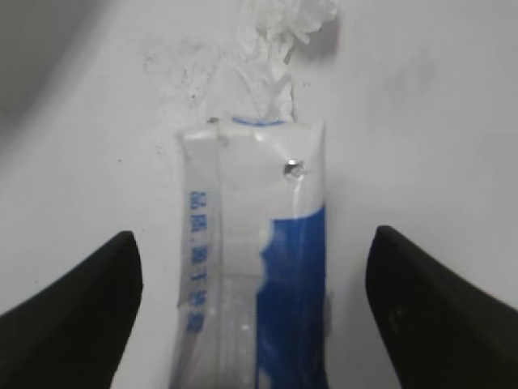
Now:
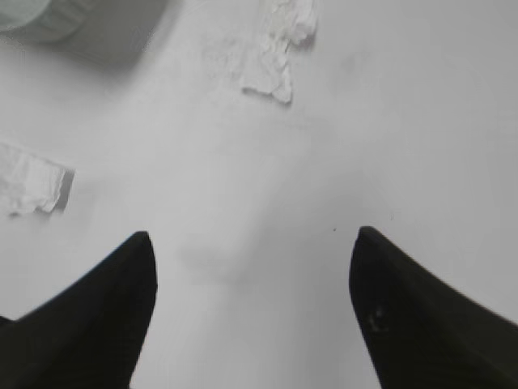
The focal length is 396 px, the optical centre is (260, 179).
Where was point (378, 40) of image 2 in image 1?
[448, 46]
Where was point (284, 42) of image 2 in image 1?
[284, 45]
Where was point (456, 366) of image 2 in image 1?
on the gripper
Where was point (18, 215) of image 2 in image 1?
out of view
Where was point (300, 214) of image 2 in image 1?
hidden
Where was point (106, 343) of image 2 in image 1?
on the gripper
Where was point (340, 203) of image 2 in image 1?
hidden
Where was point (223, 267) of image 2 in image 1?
out of view
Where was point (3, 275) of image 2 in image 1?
out of view
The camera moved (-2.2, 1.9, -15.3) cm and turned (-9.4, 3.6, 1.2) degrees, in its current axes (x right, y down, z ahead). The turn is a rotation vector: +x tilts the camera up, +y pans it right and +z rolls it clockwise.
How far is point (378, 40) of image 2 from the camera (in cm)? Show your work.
Same point in image 1: (448, 46)
Lens distortion: small
Corrected for the turn = (448, 46) rotated by (9.4, -3.6, -1.2) degrees = (427, -30)
Parallax in y = -30 − 40 = -70 px
Pixels from centre = -30 − 179 = -209 px
Depth = (focal length × move down − pixels from centre × move ahead) ÷ parallax = (396 × 1.9 − (-209) × (-15.3)) ÷ (-70) = (752.4 − 3197.7) ÷ (-70) = -2445.3 ÷ (-70) = 34.9 cm
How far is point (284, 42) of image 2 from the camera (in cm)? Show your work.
Same point in image 1: (284, 45)
Lens distortion: small
Corrected for the turn = (284, 45) rotated by (9.4, -3.6, -1.2) degrees = (256, -32)
Parallax in y = -32 − 42 = -74 px
Pixels from centre = -32 − 179 = -211 px
Depth = (focal length × move down − pixels from centre × move ahead) ÷ parallax = (396 × 1.9 − (-211) × (-15.3)) ÷ (-74) = (752.4 − 3228.3) ÷ (-74) = -2475.9 ÷ (-74) = 33.5 cm
